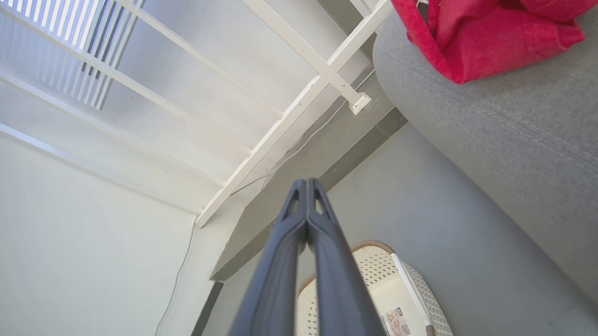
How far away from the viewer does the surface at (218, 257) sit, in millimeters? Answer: 1103 mm.
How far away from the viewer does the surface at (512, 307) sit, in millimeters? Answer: 341 mm.
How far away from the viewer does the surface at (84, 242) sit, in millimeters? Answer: 820 mm.
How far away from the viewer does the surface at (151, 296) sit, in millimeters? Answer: 940 mm.
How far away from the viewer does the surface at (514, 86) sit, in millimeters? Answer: 180 mm.
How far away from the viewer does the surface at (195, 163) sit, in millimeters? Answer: 1119 mm.
